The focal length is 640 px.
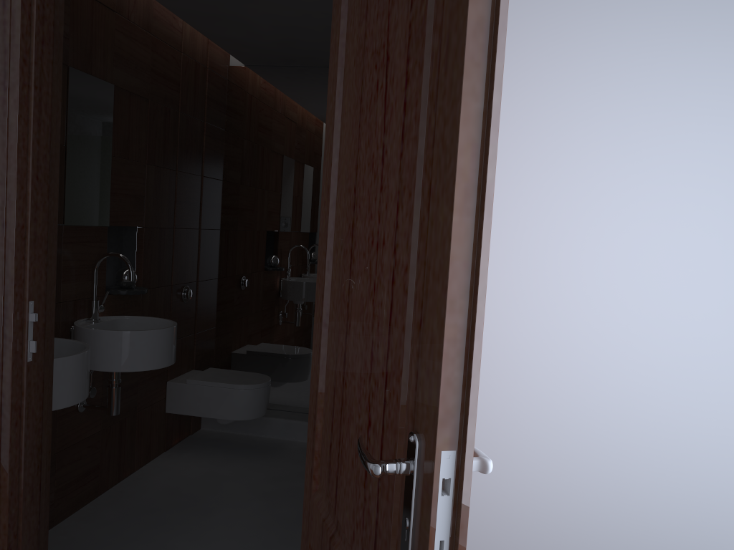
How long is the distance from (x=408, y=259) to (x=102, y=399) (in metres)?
2.64

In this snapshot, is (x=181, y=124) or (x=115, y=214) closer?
(x=115, y=214)

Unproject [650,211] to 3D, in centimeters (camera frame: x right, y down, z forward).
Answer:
(53, -12, 119)

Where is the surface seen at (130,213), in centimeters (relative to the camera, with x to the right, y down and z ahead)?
(-114, -30, 308)

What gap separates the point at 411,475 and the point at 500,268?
0.66 metres

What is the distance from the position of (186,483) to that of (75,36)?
2.13 meters

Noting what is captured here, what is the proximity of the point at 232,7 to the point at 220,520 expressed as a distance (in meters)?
2.34

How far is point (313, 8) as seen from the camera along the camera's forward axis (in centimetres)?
291

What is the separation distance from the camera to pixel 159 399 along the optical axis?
3500 mm

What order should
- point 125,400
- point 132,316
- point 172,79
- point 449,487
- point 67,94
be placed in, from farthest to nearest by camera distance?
point 172,79, point 125,400, point 132,316, point 67,94, point 449,487

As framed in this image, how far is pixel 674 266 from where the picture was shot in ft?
3.89

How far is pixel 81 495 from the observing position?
2848 millimetres

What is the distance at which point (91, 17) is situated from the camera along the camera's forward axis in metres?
2.66

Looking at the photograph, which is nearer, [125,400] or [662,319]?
[662,319]

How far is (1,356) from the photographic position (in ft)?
4.57

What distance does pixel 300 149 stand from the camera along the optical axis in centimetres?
399

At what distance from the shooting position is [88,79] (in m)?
2.67

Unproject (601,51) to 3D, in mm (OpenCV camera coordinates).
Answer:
(436, -416, 1185)

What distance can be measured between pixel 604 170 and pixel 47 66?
1.21m

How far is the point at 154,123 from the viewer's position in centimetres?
323

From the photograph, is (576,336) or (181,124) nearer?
(576,336)

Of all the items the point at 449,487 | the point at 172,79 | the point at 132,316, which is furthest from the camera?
the point at 172,79

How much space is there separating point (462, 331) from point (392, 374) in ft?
0.60
